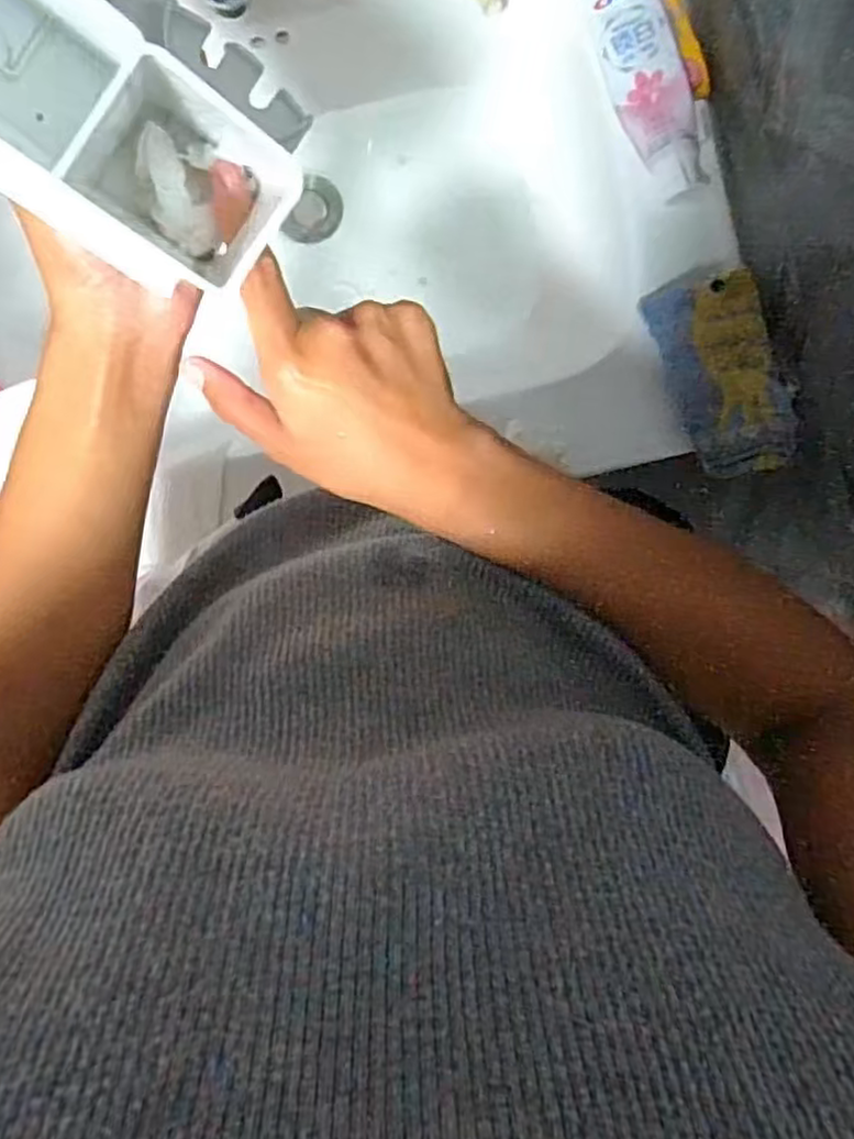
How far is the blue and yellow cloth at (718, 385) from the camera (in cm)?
49.8
